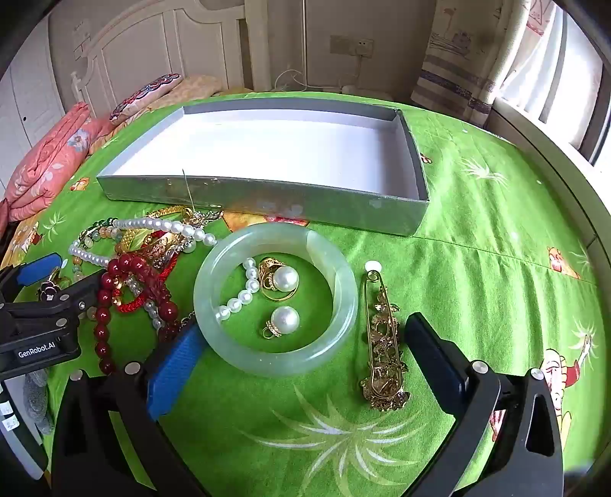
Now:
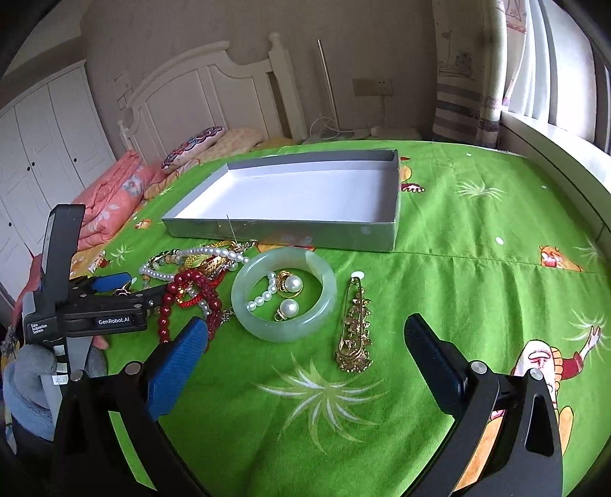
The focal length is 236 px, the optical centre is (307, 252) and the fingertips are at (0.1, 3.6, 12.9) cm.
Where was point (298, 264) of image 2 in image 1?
[291, 248]
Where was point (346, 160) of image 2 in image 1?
[336, 112]
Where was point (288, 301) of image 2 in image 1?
[284, 310]
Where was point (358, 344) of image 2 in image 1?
[391, 372]
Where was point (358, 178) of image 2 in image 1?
[353, 136]
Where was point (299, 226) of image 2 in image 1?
[284, 189]
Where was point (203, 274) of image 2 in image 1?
[147, 262]
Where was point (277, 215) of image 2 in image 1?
[247, 171]
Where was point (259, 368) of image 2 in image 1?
[250, 413]
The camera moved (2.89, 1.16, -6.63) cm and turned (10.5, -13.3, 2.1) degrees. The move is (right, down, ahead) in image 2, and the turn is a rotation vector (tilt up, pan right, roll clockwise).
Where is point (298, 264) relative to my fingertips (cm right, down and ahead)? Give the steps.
In image 1: (291, 248)
Lens distortion: small
Without the rotation = (291, 248) rotated by (-10.5, 13.3, -2.1) degrees = (347, 292)
Shift in x = 347 - 298 = 49 px
Pixels from centre = 347 - 307 = 40 px
Depth = (focal length * move right - pixels from centre * move ahead) / shift = (236 * 2.89 - 40 * (-6.63)) / 49 = (682.04 - (-265.2)) / 49 = 947.24 / 49 = 19.3 cm
Right of the camera = (x - centre x) * depth / focal length = (298 - 307) * 19.3 / 236 = -0.7 cm
Down from the camera = (y - centre y) * depth / focal length = (264 - 252) * 19.3 / 236 = 1.0 cm
Offset = (right, down, depth) - fingertips = (-0.7, 1.0, 19.3) - (0.1, 3.6, 12.9) = (-0.8, -2.6, 6.4) cm
Is that point where the fingertips would close? no
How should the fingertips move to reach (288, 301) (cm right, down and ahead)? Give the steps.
In image 1: (284, 310)
Lens distortion: small
Without the rotation = (284, 310) rotated by (-10.5, 13.3, -2.1) degrees = (343, 359)
Shift in y = 359 - 301 = 58 px
Pixels from centre = 359 - 252 = 107 px
Depth = (focal length * move down - pixels from centre * move ahead) / shift = (236 * 1.16 - 107 * (-6.63)) / 58 = (273.76 - (-709.41)) / 58 = 983.17 / 58 = 17.0 cm
Right of the camera = (x - centre x) * depth / focal length = (288 - 307) * 17.0 / 236 = -1.4 cm
Down from the camera = (y - centre y) * depth / focal length = (301 - 252) * 17.0 / 236 = 3.5 cm
Offset = (right, down, depth) - fingertips = (-1.4, 3.5, 17.0) - (0.1, 3.6, 12.9) = (-1.5, -0.1, 4.1) cm
Is that point where the fingertips would close? no
